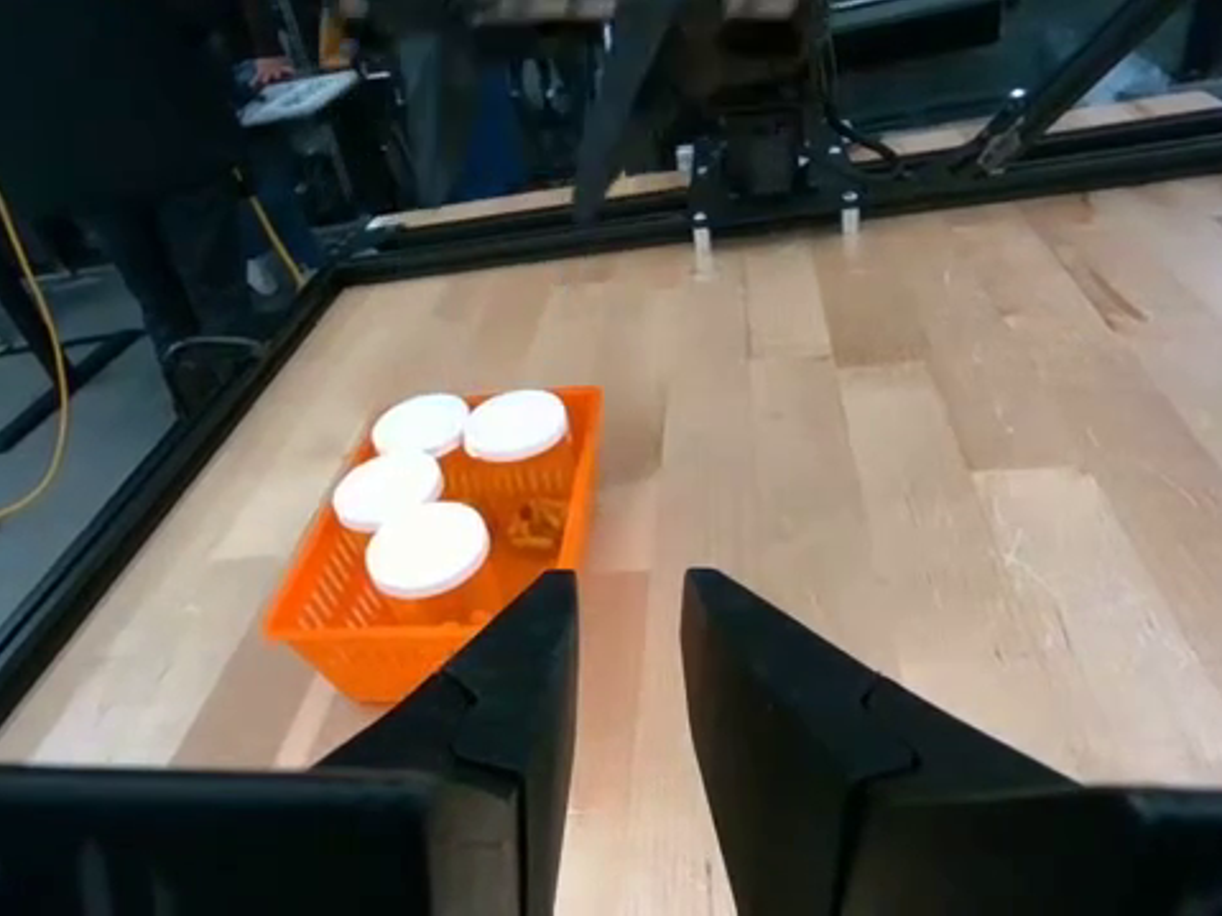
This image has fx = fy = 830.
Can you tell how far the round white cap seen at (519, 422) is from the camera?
About 35.5 cm
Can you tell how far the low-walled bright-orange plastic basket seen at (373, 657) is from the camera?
About 30.4 cm
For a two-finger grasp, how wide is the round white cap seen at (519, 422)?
About 4.4 cm
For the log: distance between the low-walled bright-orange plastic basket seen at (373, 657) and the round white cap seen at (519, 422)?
About 11.5 cm
